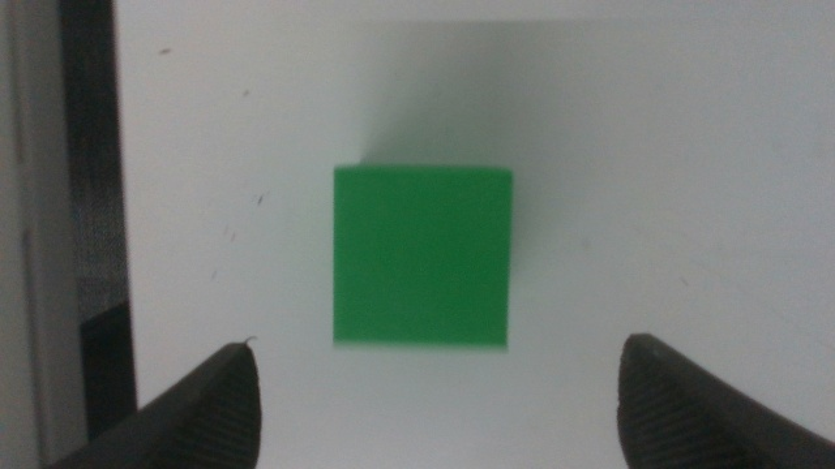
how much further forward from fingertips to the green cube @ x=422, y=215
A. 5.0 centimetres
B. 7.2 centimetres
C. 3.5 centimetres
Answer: A.
